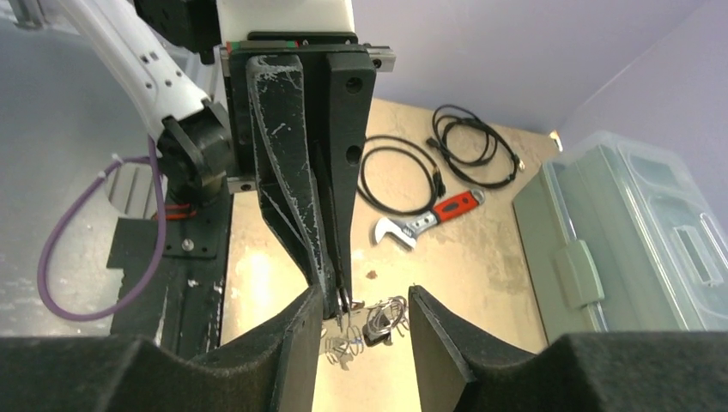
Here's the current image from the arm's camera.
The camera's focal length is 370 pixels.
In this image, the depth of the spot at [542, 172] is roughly 64.8 centimeters.
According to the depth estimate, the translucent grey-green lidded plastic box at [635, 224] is 49.5 centimeters from the camera.
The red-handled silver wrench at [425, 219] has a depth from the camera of 62.0 centimeters.
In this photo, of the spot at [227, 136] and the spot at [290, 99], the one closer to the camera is the spot at [290, 99].
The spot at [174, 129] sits 38.1 centimeters from the camera.
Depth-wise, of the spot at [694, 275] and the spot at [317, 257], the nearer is the spot at [317, 257].
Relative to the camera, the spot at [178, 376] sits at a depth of 4.0 centimeters.
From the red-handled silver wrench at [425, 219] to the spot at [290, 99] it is 48.4 centimeters.
